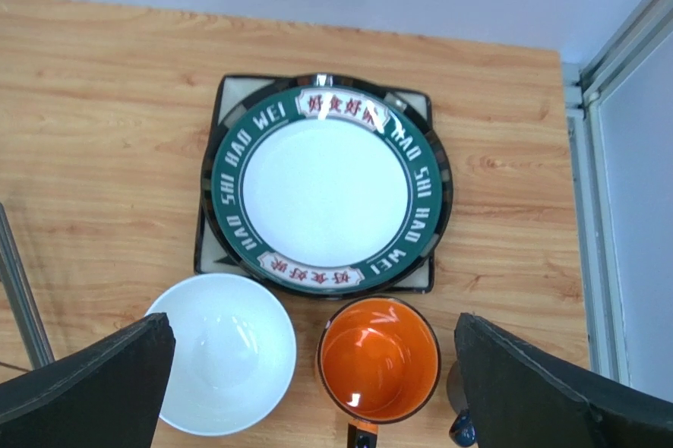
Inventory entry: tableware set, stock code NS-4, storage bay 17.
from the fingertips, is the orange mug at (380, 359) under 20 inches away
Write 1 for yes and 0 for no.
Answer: 1
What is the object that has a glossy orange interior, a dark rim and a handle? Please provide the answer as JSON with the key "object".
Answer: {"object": "mug"}
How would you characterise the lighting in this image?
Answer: Bright and fairly even
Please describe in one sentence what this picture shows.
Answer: Seen from above, a wooden surface holds a round plate with a green lettered rim resting on a square item, together with a white bowl, an orange mug and a partly hidden dark object, while two dark gripper fingers extend into view.
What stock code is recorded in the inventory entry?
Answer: NS-4
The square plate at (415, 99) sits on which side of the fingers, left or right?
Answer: Right.
